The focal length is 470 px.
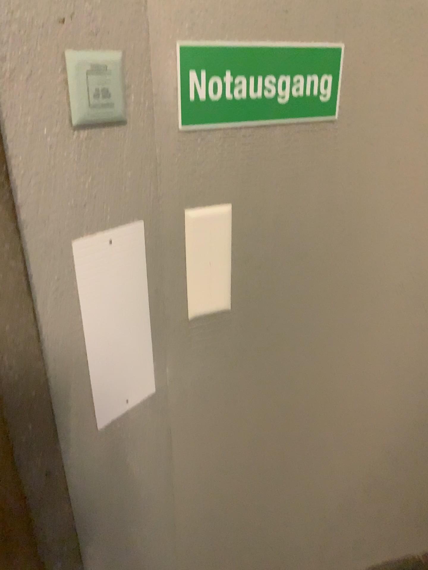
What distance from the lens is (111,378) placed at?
0.79 meters

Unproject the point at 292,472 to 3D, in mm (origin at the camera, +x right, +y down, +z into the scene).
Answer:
(202, 496, 1216)

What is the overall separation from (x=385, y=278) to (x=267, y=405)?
388mm

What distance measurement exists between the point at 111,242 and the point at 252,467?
714 millimetres

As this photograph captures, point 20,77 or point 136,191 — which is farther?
point 136,191

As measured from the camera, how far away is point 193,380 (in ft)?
3.07

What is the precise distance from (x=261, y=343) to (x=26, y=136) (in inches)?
23.7

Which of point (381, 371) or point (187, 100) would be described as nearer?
point (187, 100)

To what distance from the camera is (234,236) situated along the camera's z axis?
85cm

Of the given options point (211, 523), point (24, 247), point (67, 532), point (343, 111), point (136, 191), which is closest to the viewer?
point (24, 247)

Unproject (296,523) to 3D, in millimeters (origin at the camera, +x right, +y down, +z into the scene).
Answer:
(233, 684, 1326)

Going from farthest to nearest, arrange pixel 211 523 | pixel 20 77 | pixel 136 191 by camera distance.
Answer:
pixel 211 523
pixel 136 191
pixel 20 77

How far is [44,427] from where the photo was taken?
2.18 feet

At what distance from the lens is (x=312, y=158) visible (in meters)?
0.87

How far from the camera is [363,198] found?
941 mm

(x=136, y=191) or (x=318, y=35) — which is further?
(x=318, y=35)

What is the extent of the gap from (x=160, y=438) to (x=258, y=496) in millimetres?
388

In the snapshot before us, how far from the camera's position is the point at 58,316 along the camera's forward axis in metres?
0.67

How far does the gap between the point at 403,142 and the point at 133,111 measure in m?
0.54

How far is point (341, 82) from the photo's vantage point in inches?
32.5

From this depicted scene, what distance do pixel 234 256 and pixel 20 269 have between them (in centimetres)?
39

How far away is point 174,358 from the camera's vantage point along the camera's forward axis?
0.89 metres

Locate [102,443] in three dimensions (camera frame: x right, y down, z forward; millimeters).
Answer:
(-191, 284, 820)
